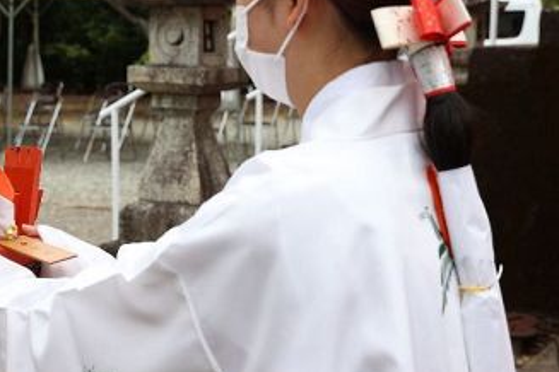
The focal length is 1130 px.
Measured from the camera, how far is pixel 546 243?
18.3 feet

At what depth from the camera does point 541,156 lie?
5.50 meters

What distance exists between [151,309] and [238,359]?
139 mm

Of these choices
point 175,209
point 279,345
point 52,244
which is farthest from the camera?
point 175,209

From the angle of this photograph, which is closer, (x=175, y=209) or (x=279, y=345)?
(x=279, y=345)

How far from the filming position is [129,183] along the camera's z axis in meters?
11.4

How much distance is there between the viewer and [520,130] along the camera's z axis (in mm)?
5524

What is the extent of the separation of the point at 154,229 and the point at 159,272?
4081 mm

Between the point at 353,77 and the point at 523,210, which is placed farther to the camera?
the point at 523,210

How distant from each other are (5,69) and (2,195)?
19637mm

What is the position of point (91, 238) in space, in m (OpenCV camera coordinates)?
(-1.42, 0.39, 8.42)

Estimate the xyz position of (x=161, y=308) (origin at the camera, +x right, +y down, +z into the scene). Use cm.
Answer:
(-16, 16, 149)

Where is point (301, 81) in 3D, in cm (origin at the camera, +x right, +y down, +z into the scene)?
(3, -15, 159)

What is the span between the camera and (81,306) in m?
1.58

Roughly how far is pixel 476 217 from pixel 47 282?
0.65m

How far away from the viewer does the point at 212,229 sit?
143cm

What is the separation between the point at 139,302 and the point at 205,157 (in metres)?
4.09

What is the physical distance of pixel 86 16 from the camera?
826 inches

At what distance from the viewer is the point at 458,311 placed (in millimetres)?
1575

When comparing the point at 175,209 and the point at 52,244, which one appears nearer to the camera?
the point at 52,244

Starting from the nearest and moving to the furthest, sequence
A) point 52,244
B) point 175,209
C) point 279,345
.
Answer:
1. point 279,345
2. point 52,244
3. point 175,209

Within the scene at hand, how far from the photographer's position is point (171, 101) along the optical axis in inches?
218

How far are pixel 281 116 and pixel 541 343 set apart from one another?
9575 millimetres
